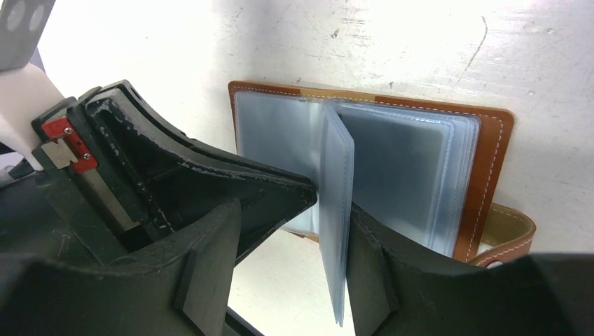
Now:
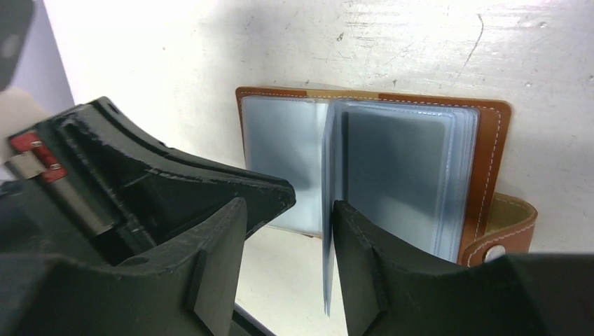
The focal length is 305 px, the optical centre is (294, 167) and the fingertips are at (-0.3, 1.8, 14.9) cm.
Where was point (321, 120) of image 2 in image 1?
[314, 121]
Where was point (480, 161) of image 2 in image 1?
[478, 171]
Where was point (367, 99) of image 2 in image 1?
[362, 101]
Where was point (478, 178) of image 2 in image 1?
[475, 188]
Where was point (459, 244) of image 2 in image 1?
[452, 254]
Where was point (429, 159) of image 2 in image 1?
[425, 168]
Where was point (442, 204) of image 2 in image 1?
[435, 214]
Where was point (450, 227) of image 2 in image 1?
[443, 237]
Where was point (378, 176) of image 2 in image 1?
[371, 183]
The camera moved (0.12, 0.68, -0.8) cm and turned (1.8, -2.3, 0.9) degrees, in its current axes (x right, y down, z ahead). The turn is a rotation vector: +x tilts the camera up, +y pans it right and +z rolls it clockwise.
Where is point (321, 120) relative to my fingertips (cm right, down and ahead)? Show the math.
Same point in image 1: (314, 121)
Lens distortion: small
With the camera's turn undone = (314, 121) rotated by (-1.8, 2.3, -0.9) degrees = (326, 130)
Disparity in y = 130 - 120 = 10 px
Pixels from centre = 130 - 167 = -37 px
Depth = (focal length × move down - pixels from centre × move ahead) / disparity = (305 × 0.68 - (-37) × (-0.8)) / 10 = (207.4 - 29.6) / 10 = 177.8 / 10 = 17.8 cm
Right of the camera = (x - centre x) × depth / focal length = (321 - 294) × 17.8 / 305 = 1.6 cm
Down from the camera = (y - centre y) × depth / focal length = (120 - 167) × 17.8 / 305 = -2.7 cm
Offset = (right, down, depth) - fingertips = (1.6, -2.7, 17.8) - (-0.3, 1.8, 14.9) = (1.9, -4.5, 2.9) cm
Between the fingers? no
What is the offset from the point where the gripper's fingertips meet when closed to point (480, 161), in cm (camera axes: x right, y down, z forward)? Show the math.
Same point in image 1: (478, 171)
Lens distortion: small
With the camera's turn undone = (478, 171) rotated by (-1.8, 2.3, -0.9) degrees = (495, 178)
Disparity in y = 178 - 161 = 17 px
Pixels from centre = 178 - 167 = 11 px
Depth = (focal length × move down - pixels from centre × move ahead) / disparity = (305 × 0.68 - 11 × (-0.8)) / 17 = (207.4 - (-8.8)) / 17 = 216.2 / 17 = 12.7 cm
Right of the camera = (x - centre x) × depth / focal length = (480 - 294) × 12.7 / 305 = 7.7 cm
Down from the camera = (y - centre y) × depth / focal length = (161 - 167) × 12.7 / 305 = -0.2 cm
Offset = (right, down, depth) - fingertips = (7.7, -0.2, 12.7) - (-0.3, 1.8, 14.9) = (8.0, -2.0, -2.2) cm
Between the fingers? no
